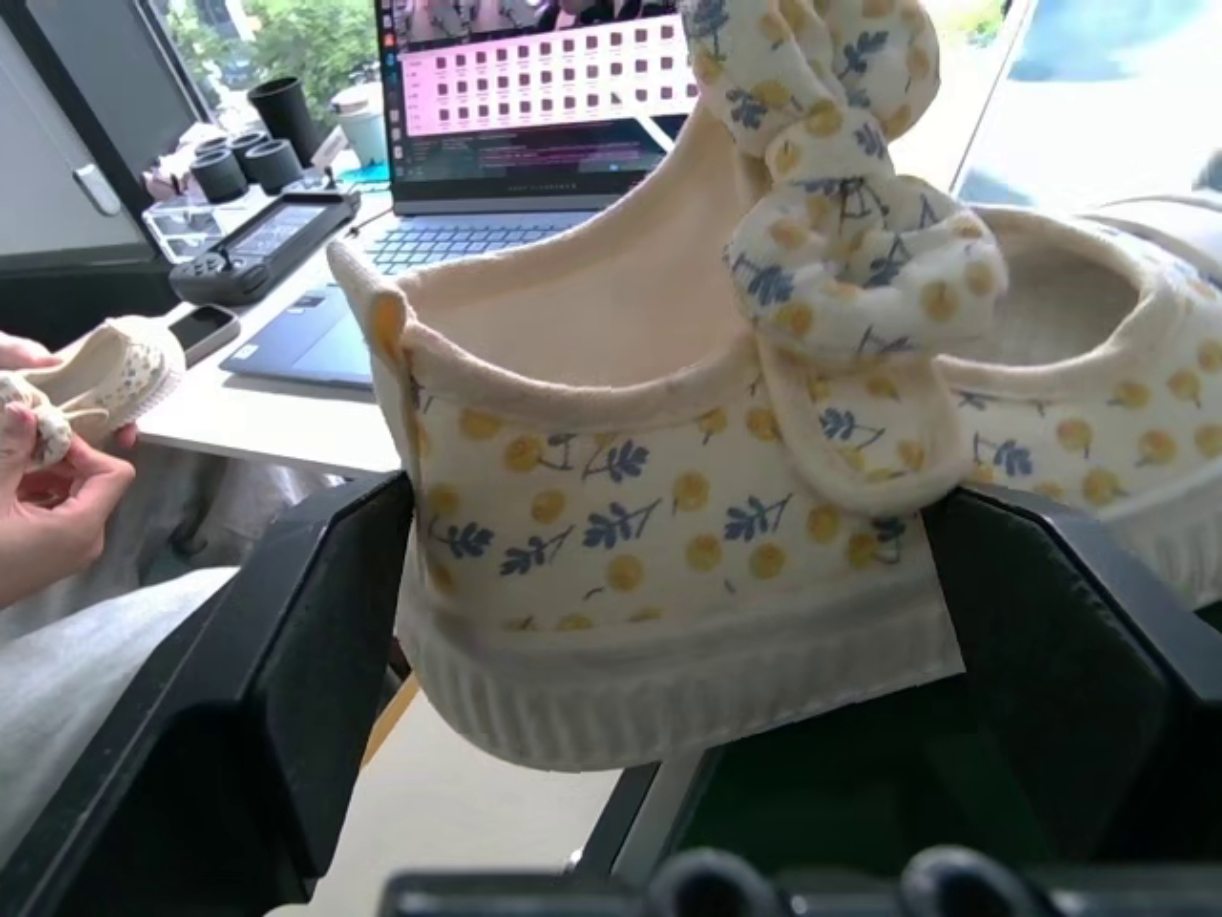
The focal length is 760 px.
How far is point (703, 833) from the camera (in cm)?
12.5
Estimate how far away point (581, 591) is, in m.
0.099
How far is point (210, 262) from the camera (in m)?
0.625
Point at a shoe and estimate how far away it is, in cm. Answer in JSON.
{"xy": [128, 363], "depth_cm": 47.3}
